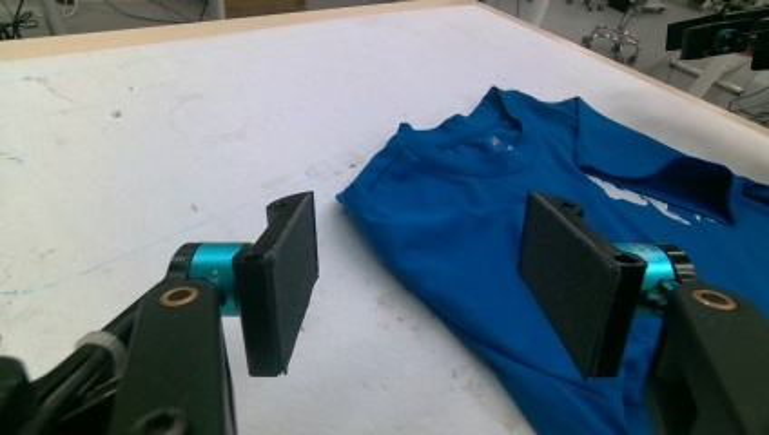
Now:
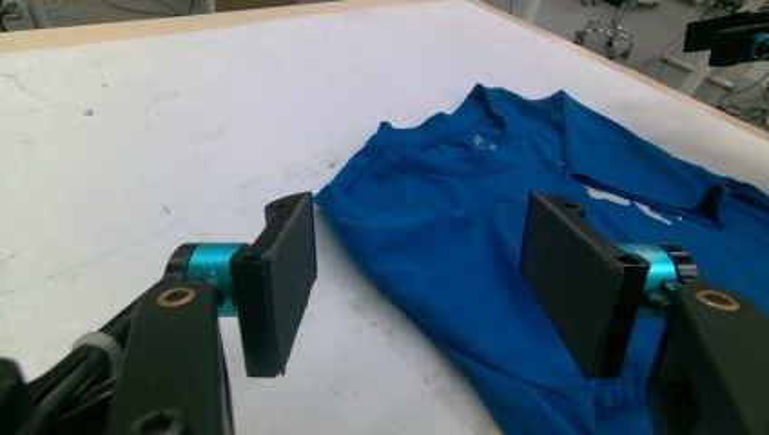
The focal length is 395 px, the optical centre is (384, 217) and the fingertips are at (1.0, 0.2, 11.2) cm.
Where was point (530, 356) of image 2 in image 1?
[556, 351]
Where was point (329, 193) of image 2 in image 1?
[353, 191]
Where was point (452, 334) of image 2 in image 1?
[478, 329]
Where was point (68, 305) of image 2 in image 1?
[105, 298]
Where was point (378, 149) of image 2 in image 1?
[398, 150]
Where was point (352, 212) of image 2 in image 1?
[377, 211]
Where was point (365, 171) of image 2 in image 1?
[387, 171]
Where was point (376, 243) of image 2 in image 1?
[400, 241]
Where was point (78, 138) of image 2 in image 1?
[108, 139]
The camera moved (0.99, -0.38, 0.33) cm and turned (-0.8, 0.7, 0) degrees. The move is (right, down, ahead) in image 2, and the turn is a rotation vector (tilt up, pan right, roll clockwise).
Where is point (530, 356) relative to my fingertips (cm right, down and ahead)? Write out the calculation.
Same point in image 1: (556, 351)
Lens distortion: small
Without the rotation = (556, 351) rotated by (0.8, -0.7, 0) degrees = (550, 344)
Disparity in x = 550 − 530 = 20 px
Pixels from centre = 550 − 384 = 166 px
Depth = (focal length × move right − pixels from centre × move ahead) ÷ disparity = (395 × 0.99 − 166 × 0.33) ÷ 20 = (391.05 − 54.78) ÷ 20 = 336.27 ÷ 20 = 16.8 cm
Right of the camera = (x − centre x) × depth ÷ focal length = (530 − 384) × 16.8 ÷ 395 = 6.2 cm
Down from the camera = (y − centre y) × depth ÷ focal length = (356 − 217) × 16.8 ÷ 395 = 5.9 cm
From the fingertips = (right, down, depth) − fingertips = (6.2, 5.9, 16.8) − (1.0, 0.2, 11.2) = (5.2, 5.7, 5.6) cm
Between the fingers? no
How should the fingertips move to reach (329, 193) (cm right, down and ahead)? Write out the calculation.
Same point in image 1: (353, 191)
Lens distortion: small
Without the rotation = (353, 191) rotated by (0.8, -0.7, 0) degrees = (348, 185)
Disparity in x = 348 − 329 = 19 px
Pixels from centre = 348 − 384 = -36 px
Depth = (focal length × move right − pixels from centre × move ahead) ÷ disparity = (395 × 0.99 − (-36) × 0.33) ÷ 19 = (391.05 − (-11.88)) ÷ 19 = 402.93 ÷ 19 = 21.2 cm
Right of the camera = (x − centre x) × depth ÷ focal length = (329 − 384) × 21.2 ÷ 395 = -3.0 cm
Down from the camera = (y − centre y) × depth ÷ focal length = (193 − 217) × 21.2 ÷ 395 = -1.3 cm
From the fingertips = (right, down, depth) − fingertips = (-3.0, -1.3, 21.2) − (1.0, 0.2, 11.2) = (-4.0, -1.5, 10.0) cm
Between the fingers? no
